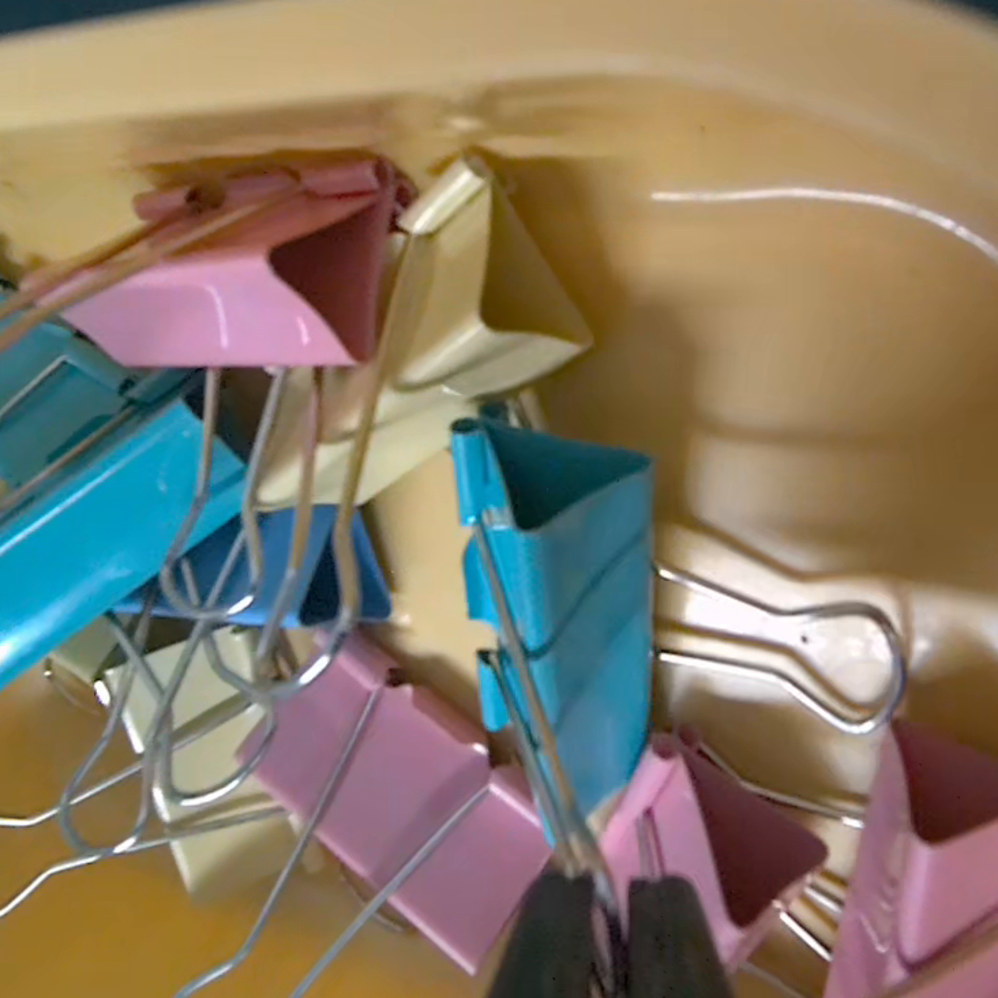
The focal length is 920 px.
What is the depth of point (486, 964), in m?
0.148
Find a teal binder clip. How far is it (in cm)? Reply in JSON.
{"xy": [558, 499], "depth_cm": 11.1}
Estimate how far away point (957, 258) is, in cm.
10.3
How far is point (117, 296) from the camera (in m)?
0.123
